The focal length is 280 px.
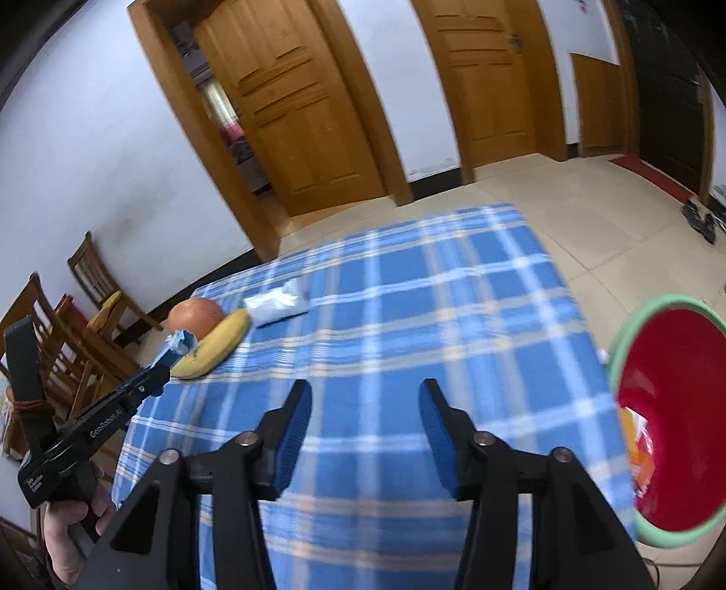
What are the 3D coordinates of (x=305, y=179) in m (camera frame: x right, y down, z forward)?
(-0.401, -0.926, 1.718)

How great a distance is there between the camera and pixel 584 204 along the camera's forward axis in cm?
106.7

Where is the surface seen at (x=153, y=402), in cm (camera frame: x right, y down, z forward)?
(-28.9, 12.0, 28.9)

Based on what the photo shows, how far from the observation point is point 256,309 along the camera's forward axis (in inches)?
11.36

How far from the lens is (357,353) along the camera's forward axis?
0.235m

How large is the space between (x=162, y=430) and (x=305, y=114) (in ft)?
5.742

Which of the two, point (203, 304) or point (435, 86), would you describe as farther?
point (435, 86)

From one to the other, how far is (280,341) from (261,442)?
8.24 inches

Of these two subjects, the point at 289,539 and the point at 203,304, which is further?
the point at 203,304

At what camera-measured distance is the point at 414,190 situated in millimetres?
1496

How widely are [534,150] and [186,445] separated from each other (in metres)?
2.490

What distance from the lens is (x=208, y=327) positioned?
0.963 ft

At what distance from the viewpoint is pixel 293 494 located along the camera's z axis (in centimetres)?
16.8

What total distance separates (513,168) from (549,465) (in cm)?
203.0

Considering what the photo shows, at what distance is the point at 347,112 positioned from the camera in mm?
1297

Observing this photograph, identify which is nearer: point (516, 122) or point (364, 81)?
point (364, 81)

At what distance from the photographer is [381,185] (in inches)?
64.42
